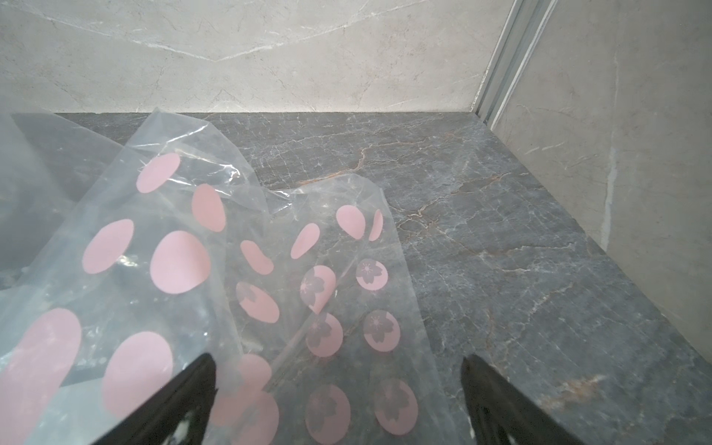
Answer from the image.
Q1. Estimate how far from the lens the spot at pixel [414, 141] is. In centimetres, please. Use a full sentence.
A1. The spot at pixel [414, 141] lies at roughly 34.6 cm from the camera.

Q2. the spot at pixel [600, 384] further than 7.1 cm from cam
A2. yes

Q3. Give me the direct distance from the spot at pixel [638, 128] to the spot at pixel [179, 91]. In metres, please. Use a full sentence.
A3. The distance separating the spot at pixel [638, 128] and the spot at pixel [179, 91] is roughly 0.562 m.

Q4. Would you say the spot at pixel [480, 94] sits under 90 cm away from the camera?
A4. yes

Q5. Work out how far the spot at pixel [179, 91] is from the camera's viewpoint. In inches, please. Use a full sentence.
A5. The camera is separated from the spot at pixel [179, 91] by 14.8 in.

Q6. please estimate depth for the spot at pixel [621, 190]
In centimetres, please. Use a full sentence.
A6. Relative to the camera, the spot at pixel [621, 190] sits at a depth of 25.9 cm.

